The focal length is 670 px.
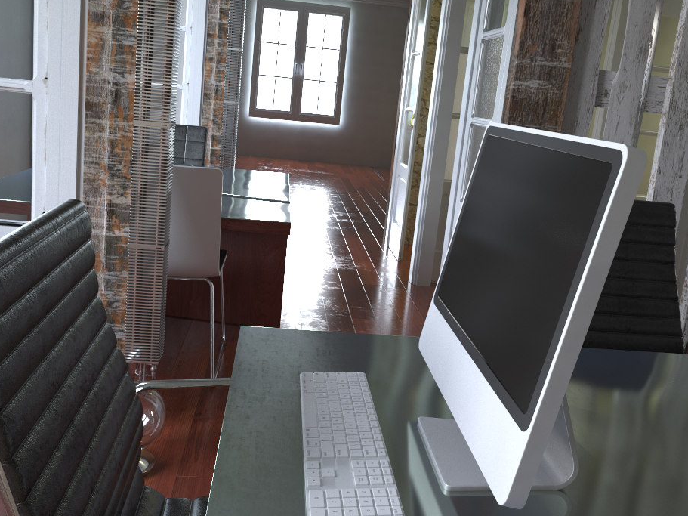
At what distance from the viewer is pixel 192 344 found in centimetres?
321

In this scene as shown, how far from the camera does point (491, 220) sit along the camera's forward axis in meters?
1.00

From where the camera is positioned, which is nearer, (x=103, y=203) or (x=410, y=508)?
(x=410, y=508)

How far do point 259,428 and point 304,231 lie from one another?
195 inches

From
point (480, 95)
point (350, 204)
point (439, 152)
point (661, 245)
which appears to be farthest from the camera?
point (350, 204)

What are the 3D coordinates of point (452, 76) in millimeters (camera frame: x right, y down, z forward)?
(704, -1173, 4270)

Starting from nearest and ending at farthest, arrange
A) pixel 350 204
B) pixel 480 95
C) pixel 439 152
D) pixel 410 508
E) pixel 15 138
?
pixel 410 508
pixel 15 138
pixel 480 95
pixel 439 152
pixel 350 204

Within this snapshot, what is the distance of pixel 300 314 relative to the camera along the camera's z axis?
3782 millimetres

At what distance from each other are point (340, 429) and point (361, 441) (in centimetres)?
4

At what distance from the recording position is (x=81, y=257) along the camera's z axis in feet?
3.53

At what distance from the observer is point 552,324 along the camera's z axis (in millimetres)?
739

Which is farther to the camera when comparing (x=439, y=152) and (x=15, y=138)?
(x=439, y=152)

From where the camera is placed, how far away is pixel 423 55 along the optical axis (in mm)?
4848

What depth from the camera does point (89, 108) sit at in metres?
2.06

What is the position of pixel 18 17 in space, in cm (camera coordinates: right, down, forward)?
(-100, -74, 201)

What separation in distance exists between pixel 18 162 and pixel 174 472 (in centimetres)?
111

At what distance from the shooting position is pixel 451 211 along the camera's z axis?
146 inches

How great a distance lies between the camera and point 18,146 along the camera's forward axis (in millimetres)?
2106

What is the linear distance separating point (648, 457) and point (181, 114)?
4628mm

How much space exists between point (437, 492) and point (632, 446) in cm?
38

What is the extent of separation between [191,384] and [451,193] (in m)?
2.65

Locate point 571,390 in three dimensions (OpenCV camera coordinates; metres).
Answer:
(0.43, 0.25, 1.28)

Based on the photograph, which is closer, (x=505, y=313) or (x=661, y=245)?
(x=505, y=313)
